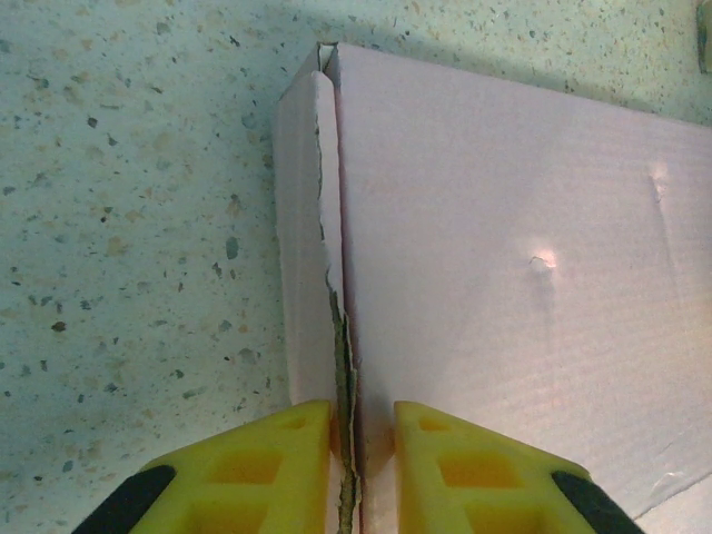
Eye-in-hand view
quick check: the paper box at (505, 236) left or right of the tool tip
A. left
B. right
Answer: B
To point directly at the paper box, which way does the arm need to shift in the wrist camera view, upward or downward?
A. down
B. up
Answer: B
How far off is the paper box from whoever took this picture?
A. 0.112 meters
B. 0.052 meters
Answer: A
